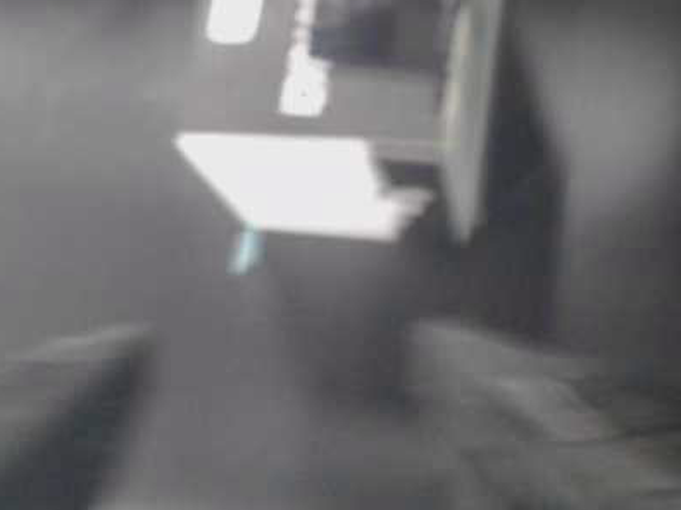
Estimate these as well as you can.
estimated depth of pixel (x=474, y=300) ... 226 millimeters
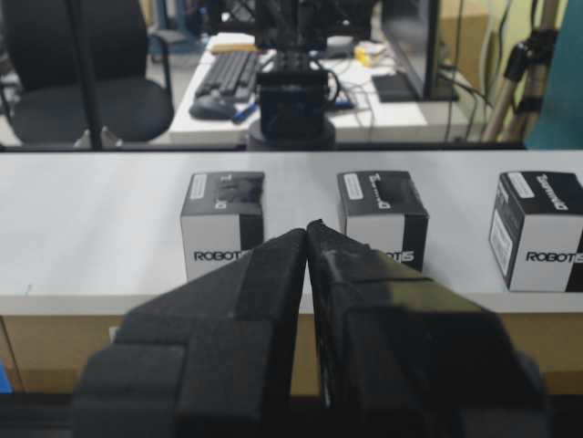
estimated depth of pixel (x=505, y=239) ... 374 millimeters
